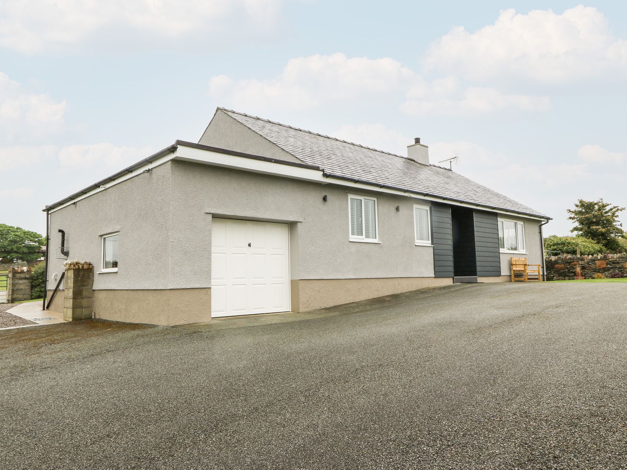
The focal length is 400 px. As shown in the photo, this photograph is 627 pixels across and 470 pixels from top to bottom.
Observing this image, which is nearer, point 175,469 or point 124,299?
point 175,469

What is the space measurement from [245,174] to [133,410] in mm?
6634

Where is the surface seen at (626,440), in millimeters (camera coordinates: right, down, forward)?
(2069, 1360, 2654)

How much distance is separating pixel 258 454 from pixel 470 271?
1480 cm

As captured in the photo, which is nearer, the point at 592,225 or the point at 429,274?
the point at 429,274

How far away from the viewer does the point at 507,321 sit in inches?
274

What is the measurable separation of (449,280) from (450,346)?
32.2 ft

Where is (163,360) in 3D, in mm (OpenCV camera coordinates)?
(-2046, 1718, 5480)

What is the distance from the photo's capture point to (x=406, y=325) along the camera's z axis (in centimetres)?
714

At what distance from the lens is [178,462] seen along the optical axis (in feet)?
8.77

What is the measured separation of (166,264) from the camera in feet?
27.5

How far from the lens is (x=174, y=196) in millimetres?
8477

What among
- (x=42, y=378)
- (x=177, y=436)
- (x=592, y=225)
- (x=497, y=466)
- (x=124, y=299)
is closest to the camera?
(x=497, y=466)

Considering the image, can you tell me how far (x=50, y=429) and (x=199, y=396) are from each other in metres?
1.23

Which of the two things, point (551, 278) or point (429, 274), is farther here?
point (551, 278)

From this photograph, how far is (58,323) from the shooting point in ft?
33.5

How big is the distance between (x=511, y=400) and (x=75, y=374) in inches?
194

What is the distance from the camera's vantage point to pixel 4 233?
2579 inches

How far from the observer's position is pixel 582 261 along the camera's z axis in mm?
18922

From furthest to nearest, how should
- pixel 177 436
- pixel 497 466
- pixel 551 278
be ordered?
pixel 551 278
pixel 177 436
pixel 497 466

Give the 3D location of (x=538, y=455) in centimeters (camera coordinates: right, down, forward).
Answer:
(142, 140, 254)

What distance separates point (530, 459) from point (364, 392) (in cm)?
162

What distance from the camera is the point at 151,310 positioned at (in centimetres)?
874
